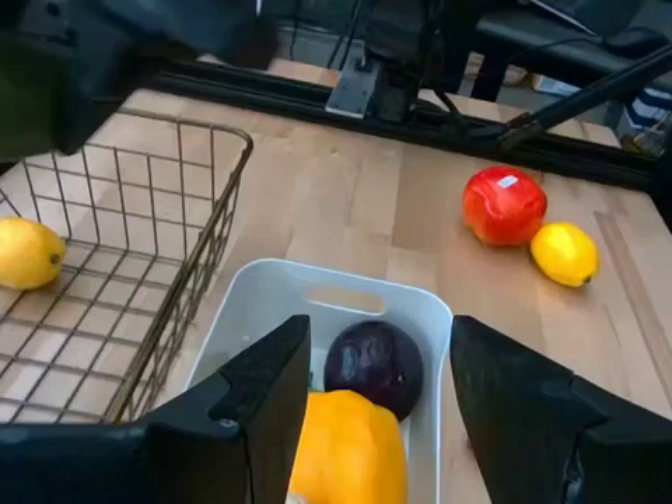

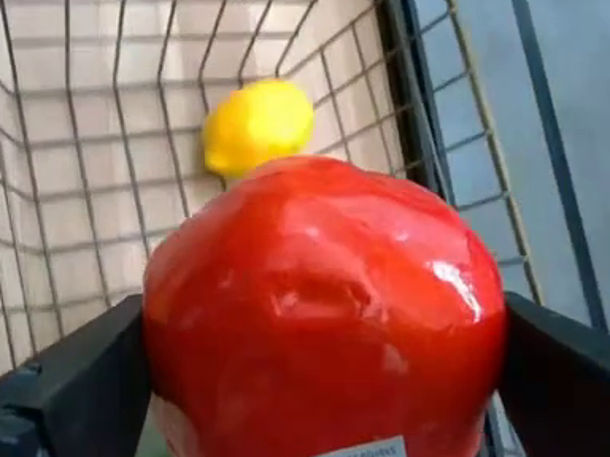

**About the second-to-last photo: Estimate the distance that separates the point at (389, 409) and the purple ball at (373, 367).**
3 centimeters

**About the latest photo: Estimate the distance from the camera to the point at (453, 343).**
9 centimeters

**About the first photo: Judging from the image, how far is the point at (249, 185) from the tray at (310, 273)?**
21 centimeters

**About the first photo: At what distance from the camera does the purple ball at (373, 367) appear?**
27 centimeters

